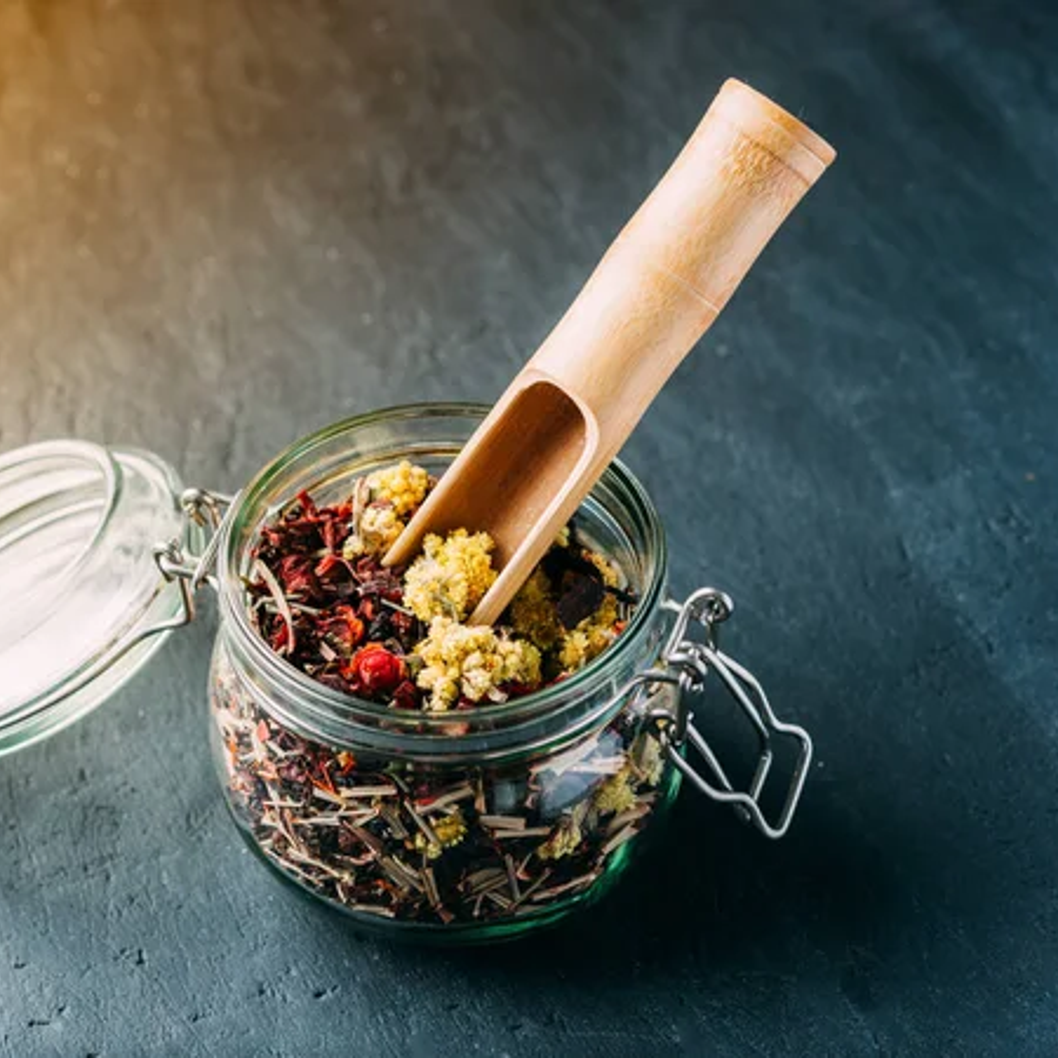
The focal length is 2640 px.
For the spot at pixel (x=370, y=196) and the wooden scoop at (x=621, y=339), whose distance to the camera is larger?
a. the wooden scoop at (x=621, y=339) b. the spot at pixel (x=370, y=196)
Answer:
b
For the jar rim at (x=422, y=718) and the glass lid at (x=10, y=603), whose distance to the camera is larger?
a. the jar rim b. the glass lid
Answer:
b
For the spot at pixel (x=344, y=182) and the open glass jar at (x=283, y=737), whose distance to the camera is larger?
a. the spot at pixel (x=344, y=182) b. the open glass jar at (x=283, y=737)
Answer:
a
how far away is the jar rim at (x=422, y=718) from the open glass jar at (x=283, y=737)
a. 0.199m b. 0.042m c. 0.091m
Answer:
b
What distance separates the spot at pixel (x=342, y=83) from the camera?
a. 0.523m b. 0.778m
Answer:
b
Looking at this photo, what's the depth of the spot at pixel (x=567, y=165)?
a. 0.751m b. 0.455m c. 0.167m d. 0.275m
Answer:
a
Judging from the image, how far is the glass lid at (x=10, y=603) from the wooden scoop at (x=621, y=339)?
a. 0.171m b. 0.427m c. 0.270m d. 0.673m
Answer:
a
